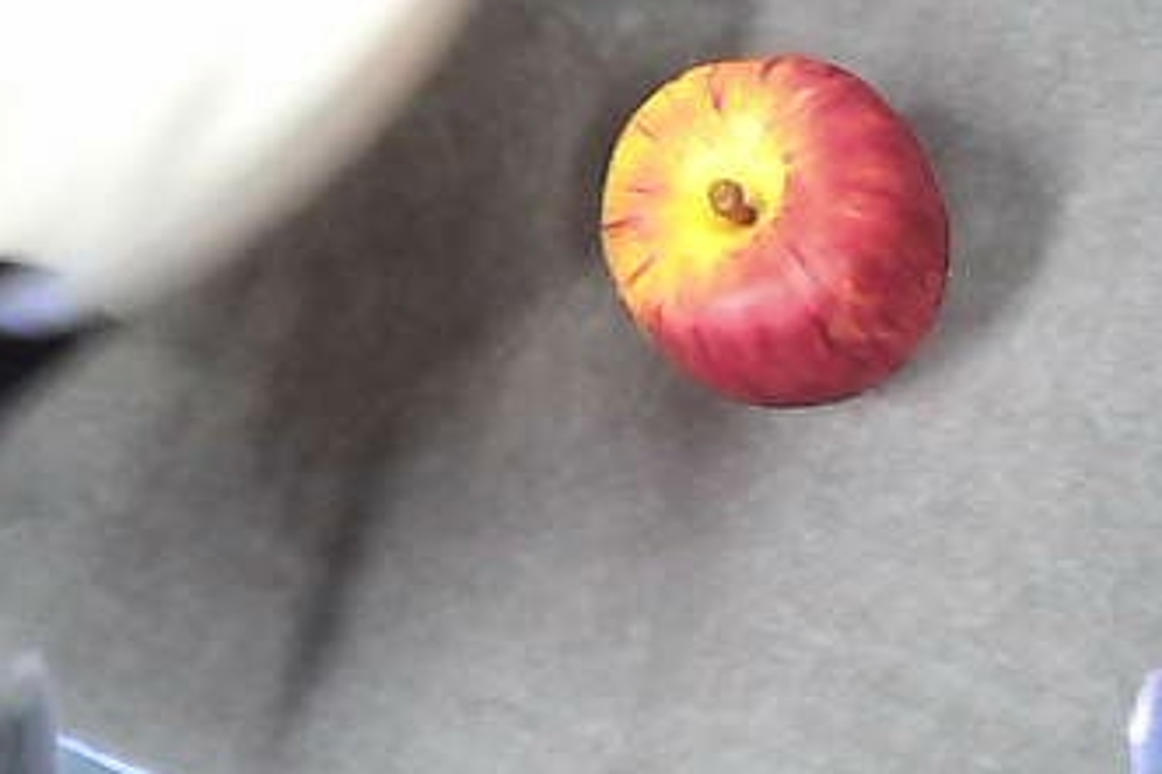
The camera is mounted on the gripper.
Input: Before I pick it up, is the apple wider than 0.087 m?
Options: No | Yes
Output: No
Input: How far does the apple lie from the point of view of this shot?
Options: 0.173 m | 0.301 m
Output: 0.301 m
